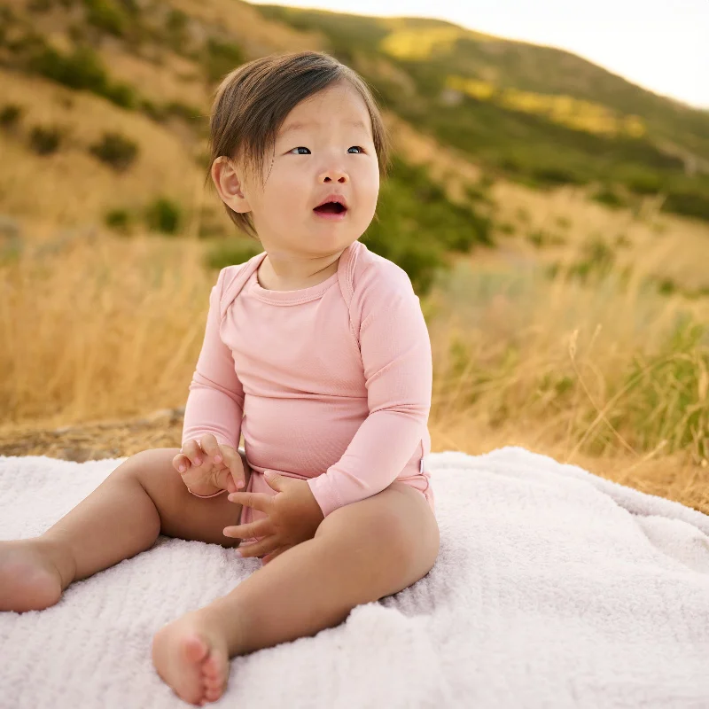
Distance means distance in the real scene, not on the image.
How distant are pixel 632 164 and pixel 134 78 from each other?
1209 cm

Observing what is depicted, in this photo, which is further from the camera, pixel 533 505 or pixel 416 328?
pixel 533 505

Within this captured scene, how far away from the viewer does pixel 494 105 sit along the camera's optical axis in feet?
73.1

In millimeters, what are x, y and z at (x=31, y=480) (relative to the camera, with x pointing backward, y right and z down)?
(-1861, -820, 320)

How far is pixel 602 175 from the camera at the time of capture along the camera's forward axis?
16.9 meters

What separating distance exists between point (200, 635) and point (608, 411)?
194 centimetres

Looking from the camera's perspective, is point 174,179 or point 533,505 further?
point 174,179

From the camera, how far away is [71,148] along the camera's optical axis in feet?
38.3

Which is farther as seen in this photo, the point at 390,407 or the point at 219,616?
the point at 390,407

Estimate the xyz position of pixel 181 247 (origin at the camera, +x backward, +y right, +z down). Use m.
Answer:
(-7.23, -1.71, -1.05)

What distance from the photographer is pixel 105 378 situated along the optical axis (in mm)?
3055

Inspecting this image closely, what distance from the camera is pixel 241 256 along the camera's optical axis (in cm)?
648

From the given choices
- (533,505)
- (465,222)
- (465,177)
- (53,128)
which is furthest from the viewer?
(465,177)

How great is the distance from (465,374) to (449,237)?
9736 millimetres

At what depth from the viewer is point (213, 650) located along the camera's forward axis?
1046 millimetres

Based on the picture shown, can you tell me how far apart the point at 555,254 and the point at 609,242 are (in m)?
1.06

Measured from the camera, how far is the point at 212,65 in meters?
16.8

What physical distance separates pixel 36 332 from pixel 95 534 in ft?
6.17

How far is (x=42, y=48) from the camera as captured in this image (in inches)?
508

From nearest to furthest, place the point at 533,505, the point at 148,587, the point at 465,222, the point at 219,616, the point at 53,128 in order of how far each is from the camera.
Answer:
the point at 219,616, the point at 148,587, the point at 533,505, the point at 53,128, the point at 465,222

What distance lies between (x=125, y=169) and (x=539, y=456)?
11.4 metres

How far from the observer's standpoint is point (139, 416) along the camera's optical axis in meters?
2.82

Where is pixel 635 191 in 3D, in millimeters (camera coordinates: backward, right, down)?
(-14992, 5750, -3323)
